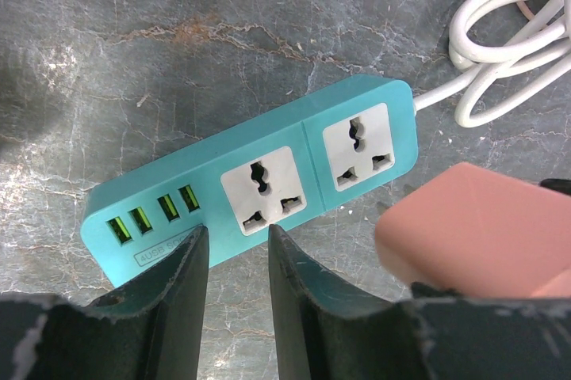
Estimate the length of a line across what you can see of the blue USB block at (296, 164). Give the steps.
Real size ≈ 15.7 cm
Edges: (92, 253), (414, 113)
Size in pixels = √((414 − 92)² + (253 − 113)²) = 351 px
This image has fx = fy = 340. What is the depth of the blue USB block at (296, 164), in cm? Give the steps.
Distance = focal length × real size / size in pixels = 340 × 15.7 / 351 = 15.2 cm
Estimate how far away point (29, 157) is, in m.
0.148
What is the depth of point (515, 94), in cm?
19.6
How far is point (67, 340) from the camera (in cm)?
3.6
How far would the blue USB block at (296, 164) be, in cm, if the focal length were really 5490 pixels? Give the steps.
Distance = focal length × real size / size in pixels = 5490 × 15.7 / 351 = 245.6 cm
